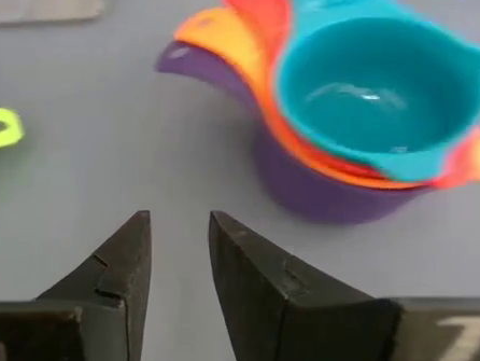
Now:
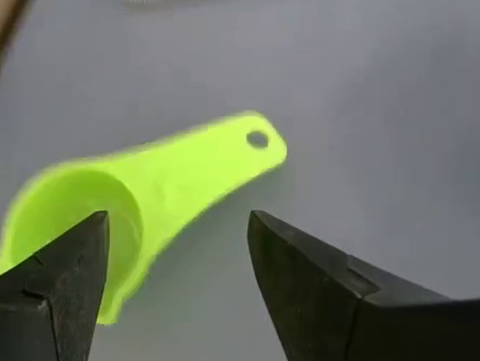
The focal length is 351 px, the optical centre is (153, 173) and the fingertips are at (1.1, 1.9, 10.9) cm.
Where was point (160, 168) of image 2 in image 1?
out of view
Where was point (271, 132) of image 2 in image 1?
[13, 122]
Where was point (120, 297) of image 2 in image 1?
out of view
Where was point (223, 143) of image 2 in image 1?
out of view
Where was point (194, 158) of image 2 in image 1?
out of view
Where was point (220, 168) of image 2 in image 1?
out of view
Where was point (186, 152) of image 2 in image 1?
out of view
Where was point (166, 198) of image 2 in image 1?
out of view
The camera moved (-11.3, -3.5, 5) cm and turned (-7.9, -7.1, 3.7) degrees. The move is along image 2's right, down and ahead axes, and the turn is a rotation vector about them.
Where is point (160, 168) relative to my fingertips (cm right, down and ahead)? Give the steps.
Match in image 1: out of view, so can't triangulate
Estimated depth ≈ 14.9 cm
Right of the camera = (x - centre x) × depth / focal length = (160 - 153) × 14.9 / 351 = 0.3 cm
Down from the camera = (y - centre y) × depth / focal length = (168 - 173) × 14.9 / 351 = -0.2 cm
Offset = (right, down, depth) - fingertips = (0.3, -0.2, 14.9) - (1.1, 1.9, 10.9) = (-0.8, -2.1, 4.0) cm
Between the fingers? no
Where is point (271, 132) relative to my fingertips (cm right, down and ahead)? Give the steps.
Match in image 1: (13, 122)
Lens distortion: small
Corrected for the turn = (13, 122) rotated by (7.9, 7.1, -3.7) degrees = (54, 82)
Shift in x = 54 - 271 = -217 px
Pixels from centre = 54 - 153 = -99 px
Depth = (focal length × move right - pixels from centre × move ahead) / shift = (351 × (-11.3) - (-99) × 5) / (-217) = (-3966.3 - (-495)) / (-217) = -3471.3 / (-217) = 16.0 cm
Right of the camera = (x - centre x) × depth / focal length = (271 - 153) × 16.0 / 351 = 5.4 cm
Down from the camera = (y - centre y) × depth / focal length = (132 - 173) × 16.0 / 351 = -1.9 cm
Offset = (right, down, depth) - fingertips = (5.4, -1.9, 16.0) - (1.1, 1.9, 10.9) = (4.3, -3.8, 5.1) cm
Between the fingers? no
